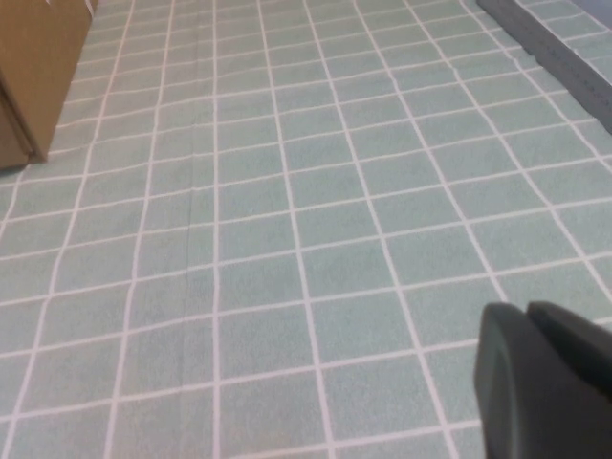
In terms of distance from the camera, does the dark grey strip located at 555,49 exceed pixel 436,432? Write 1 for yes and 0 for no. 1
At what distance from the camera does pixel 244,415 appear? The camera is separated from pixel 244,415 by 26.2 centimetres.
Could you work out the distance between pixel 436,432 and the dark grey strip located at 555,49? From pixel 436,432 to the dark grey strip located at 555,49 it is 35.5 centimetres.
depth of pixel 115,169 From the viewpoint of this photo, pixel 115,169 is 43.1 centimetres away.
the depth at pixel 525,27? Seen from the camera, pixel 525,27 lies at a depth of 50.9 centimetres.
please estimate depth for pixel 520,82 Pixel 520,82 lies at roughly 45.3 centimetres from the camera.
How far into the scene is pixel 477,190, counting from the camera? Measured from the camera, pixel 477,190 is 36.1 centimetres away.
